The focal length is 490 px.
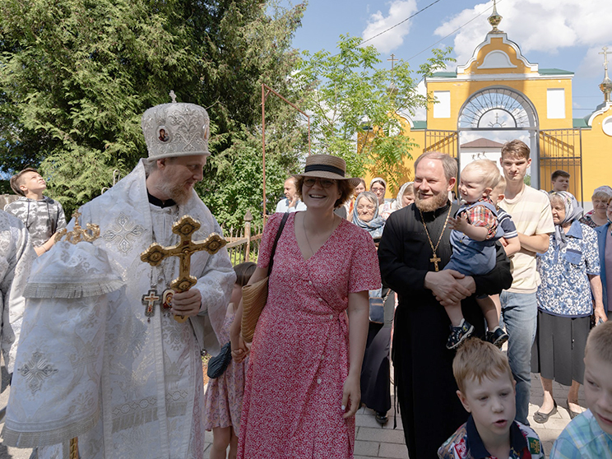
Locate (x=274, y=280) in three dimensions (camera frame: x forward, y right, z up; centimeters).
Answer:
(270, -17, -28)

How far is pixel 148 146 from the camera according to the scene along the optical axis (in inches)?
96.6

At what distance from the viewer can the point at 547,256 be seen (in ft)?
15.6

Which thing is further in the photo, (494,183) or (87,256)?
(494,183)

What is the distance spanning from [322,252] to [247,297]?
20.1 inches

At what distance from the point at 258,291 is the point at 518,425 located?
1443mm

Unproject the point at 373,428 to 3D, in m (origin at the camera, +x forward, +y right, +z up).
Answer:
(4.40, 0.60, -1.76)

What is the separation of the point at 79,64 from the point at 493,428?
54.8 feet

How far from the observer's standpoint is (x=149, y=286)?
233 centimetres

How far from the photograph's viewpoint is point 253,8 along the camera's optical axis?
64.2 feet

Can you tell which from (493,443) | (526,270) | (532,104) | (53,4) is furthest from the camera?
(532,104)

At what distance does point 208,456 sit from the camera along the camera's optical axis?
3.98 m

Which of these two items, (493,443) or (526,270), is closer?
(493,443)

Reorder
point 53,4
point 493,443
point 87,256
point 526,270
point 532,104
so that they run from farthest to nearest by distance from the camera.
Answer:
point 532,104 → point 53,4 → point 526,270 → point 493,443 → point 87,256

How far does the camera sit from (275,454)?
2.56 m

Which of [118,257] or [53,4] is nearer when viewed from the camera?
[118,257]

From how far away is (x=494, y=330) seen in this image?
292cm

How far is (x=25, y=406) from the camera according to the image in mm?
1748

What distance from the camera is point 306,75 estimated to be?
16485mm

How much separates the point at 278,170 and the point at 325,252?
13.3 meters

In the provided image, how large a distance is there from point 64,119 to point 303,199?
1647cm

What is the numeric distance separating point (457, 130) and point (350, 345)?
2048 cm

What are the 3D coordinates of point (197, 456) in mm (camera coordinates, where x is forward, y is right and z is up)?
(2352, -516, -1075)
